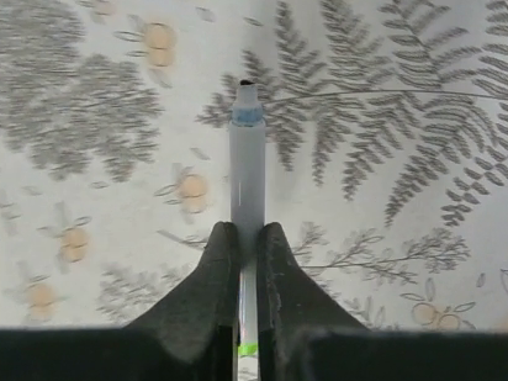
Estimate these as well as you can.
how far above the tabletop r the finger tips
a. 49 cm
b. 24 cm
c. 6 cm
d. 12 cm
c. 6 cm

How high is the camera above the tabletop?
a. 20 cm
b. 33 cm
a. 20 cm

